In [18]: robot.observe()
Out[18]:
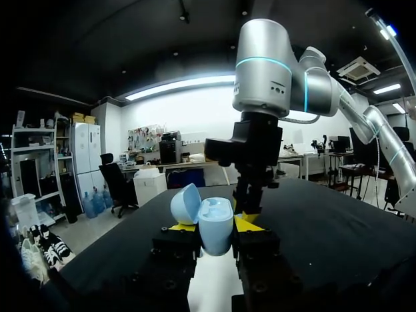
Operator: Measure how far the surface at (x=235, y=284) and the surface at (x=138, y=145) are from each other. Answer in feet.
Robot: About 12.2 ft.
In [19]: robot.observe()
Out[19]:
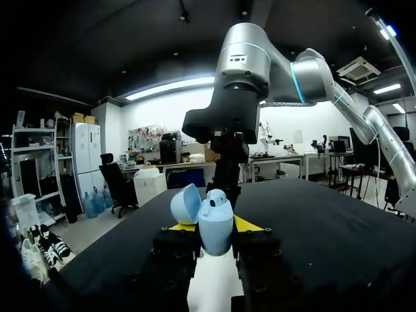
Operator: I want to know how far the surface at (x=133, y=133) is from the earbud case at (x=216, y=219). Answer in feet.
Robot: About 12.7 ft.
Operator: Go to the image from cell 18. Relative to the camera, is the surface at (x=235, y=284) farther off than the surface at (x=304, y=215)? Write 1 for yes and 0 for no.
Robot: 0
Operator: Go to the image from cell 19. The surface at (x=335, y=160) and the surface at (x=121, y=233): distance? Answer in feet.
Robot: About 10.3 ft.
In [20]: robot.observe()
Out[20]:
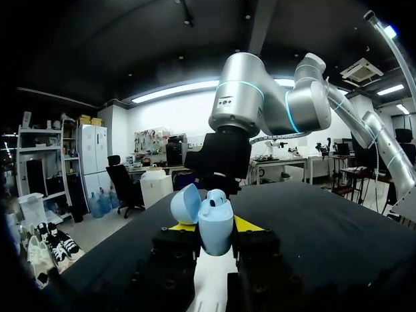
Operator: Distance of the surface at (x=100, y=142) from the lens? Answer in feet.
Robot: About 8.7 ft.
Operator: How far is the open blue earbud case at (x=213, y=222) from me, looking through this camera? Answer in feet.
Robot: About 0.3 ft.
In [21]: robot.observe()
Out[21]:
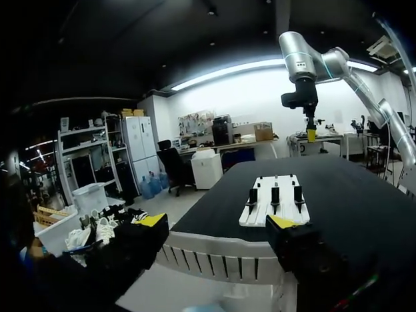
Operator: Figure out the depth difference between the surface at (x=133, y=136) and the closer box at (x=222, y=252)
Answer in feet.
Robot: About 9.5 ft.
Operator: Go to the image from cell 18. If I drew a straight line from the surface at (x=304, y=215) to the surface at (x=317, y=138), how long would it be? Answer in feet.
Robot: About 11.5 ft.
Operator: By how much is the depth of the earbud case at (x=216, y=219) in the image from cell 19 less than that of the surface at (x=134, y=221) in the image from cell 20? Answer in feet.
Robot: 0.9 ft.
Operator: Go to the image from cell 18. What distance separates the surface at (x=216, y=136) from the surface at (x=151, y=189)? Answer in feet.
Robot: About 5.8 ft.
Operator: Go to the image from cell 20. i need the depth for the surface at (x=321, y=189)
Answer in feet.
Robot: About 1.4 ft.
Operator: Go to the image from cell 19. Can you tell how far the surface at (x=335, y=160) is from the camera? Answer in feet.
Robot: About 6.2 ft.
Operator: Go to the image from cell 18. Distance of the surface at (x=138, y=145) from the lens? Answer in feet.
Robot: About 10.9 ft.
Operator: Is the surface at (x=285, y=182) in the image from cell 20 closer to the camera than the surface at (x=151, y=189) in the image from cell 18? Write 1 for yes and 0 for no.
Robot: 1
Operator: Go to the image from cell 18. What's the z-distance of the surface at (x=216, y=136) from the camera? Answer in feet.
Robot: About 10.1 ft.
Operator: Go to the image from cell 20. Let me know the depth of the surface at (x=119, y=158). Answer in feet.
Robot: About 6.4 ft.
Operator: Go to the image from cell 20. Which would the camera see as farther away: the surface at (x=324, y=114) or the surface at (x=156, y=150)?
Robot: The surface at (x=156, y=150).
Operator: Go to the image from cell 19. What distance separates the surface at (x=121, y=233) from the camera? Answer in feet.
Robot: About 0.8 ft.
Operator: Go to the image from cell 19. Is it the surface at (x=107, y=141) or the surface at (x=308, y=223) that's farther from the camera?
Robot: The surface at (x=107, y=141).
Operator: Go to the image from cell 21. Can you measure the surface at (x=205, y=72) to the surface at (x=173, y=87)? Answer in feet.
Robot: About 3.0 ft.
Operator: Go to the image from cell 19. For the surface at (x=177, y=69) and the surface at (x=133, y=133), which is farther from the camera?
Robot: The surface at (x=133, y=133).
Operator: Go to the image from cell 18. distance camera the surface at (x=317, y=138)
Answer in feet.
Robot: About 8.8 ft.
